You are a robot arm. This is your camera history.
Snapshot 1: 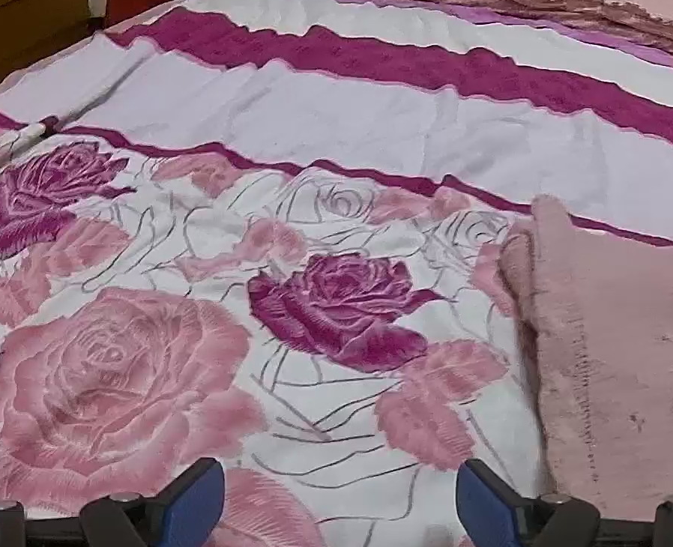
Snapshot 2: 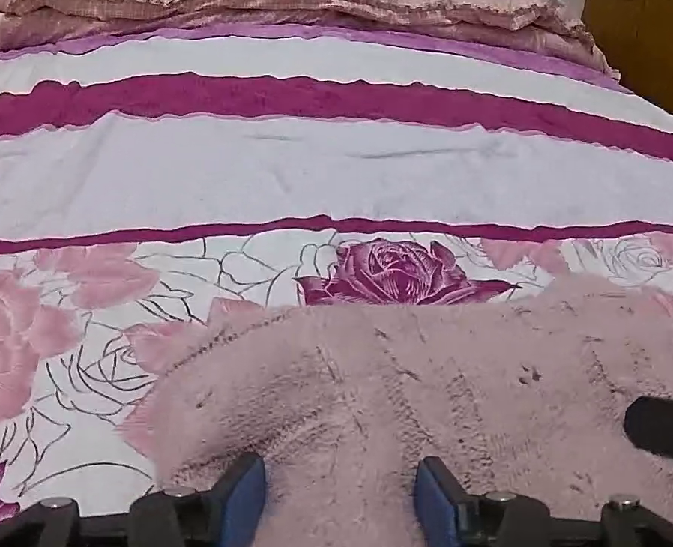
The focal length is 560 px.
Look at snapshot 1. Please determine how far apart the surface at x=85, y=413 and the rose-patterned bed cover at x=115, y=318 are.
Around 5.1 centimeters
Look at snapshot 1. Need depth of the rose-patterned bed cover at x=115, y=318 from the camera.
Around 23.9 centimeters
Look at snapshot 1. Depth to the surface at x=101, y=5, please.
Around 223.1 centimeters
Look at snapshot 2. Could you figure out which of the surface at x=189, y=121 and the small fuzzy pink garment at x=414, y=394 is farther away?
The surface at x=189, y=121
